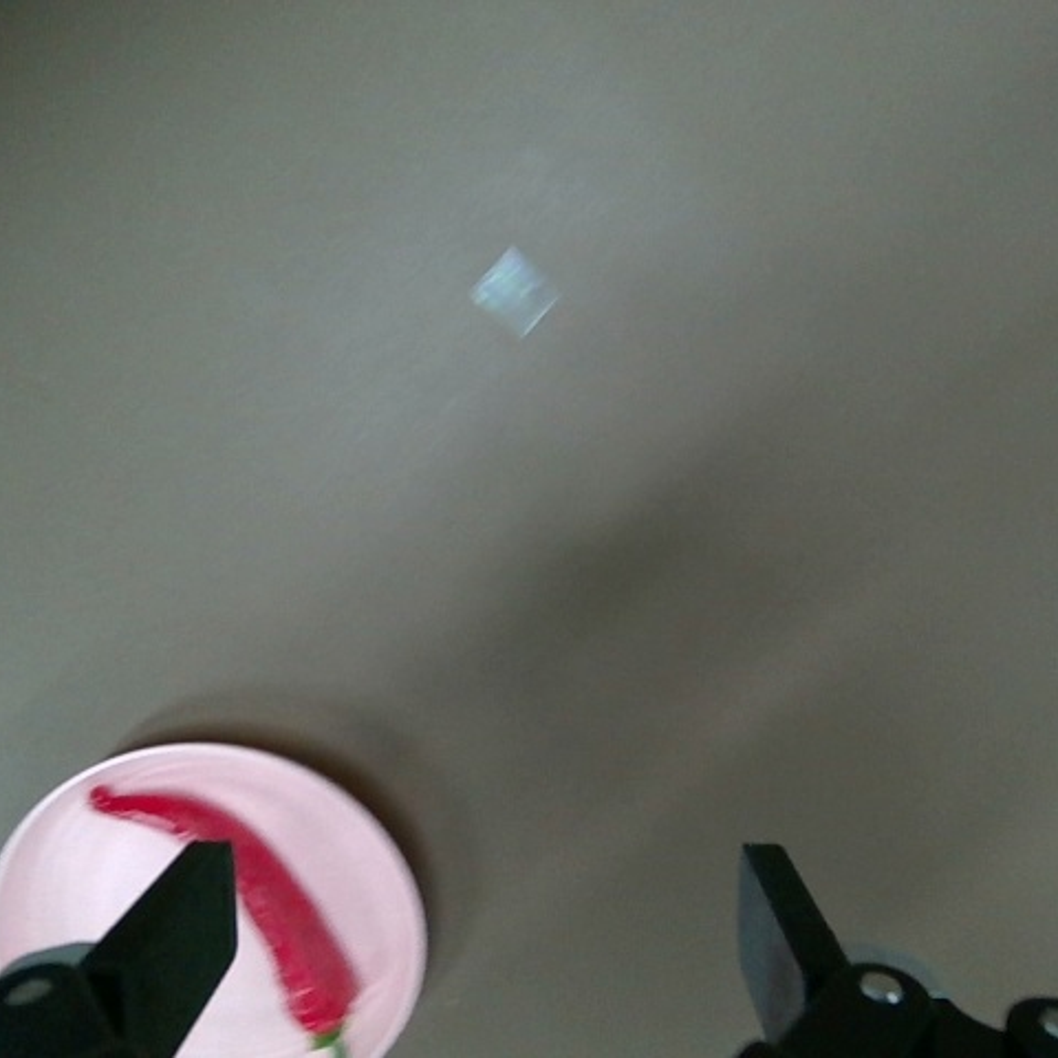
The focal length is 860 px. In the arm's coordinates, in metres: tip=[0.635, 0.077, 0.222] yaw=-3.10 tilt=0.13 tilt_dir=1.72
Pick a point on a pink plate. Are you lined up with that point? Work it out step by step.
Pink plate: at (76, 865)
Where the gripper would land: (514, 566)
Gap right in the image ≈ -0.213 m
Gap up in the image ≈ -0.138 m
Image right, in the arm's axes = (cos(yaw), sin(yaw)) = (cos(-3.10), sin(-3.10)) = (-0.999, -0.042)
Image up, in the arm's axes = (-sin(yaw), cos(yaw)) = (0.042, -0.999)
Move = gap right × image right + gap up × image up = -0.213 × (-0.999, -0.042) + (-0.138) × (0.042, -0.999) = (0.207, 0.147) m
Goal = tip + move = (0.635, 0.077) + (0.207, 0.147) = (0.842, 0.224) m
Distance to move = √(0.207² + 0.147²) = 0.254 m
Lined up (within 0.02 m)? 0.254 ≥ 0.02, so no
